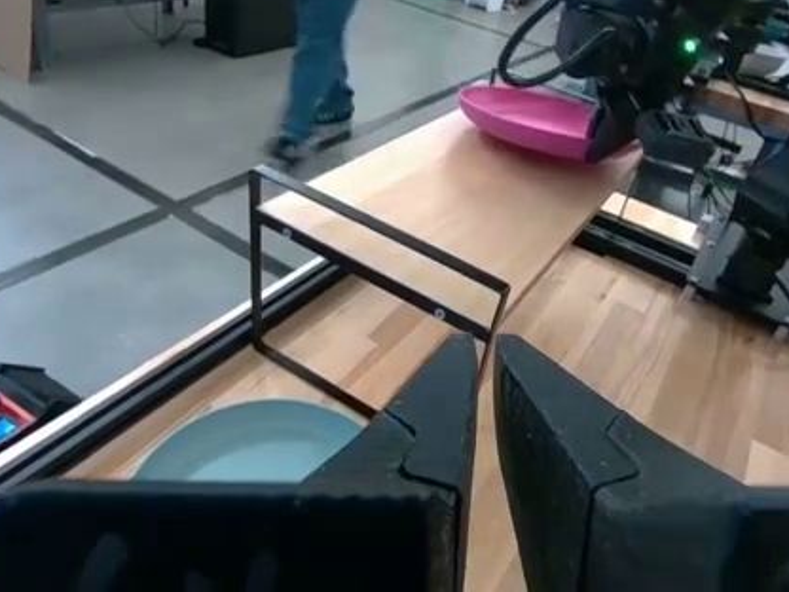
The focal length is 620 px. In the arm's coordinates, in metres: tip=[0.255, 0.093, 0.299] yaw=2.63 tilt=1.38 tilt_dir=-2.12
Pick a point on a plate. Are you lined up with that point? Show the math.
Plate: at (264, 441)
Spot straight below the gripper: below the image
Error right in the image ≈ -0.088 m
Error up in the image ≈ 0.234 m
Image right, in the arm's axes = (cos(yaw), sin(yaw)) = (cos(2.63), sin(2.63)) = (-0.872, 0.490)
Image up, in the arm's axes = (-sin(yaw), cos(yaw)) = (-0.490, -0.872)
Move = error right × image right + error up × image up = -0.088 × (-0.872, 0.490) + 0.234 × (-0.490, -0.872) = (-0.038, -0.247) m
Goal = tip + move = (0.255, 0.093) + (-0.038, -0.247) = (0.217, -0.154) m
Distance to move = √((-0.038)² + (-0.247)²) = 0.250 m
Lined up (within 0.02 m)? 0.250 ≥ 0.02, so no
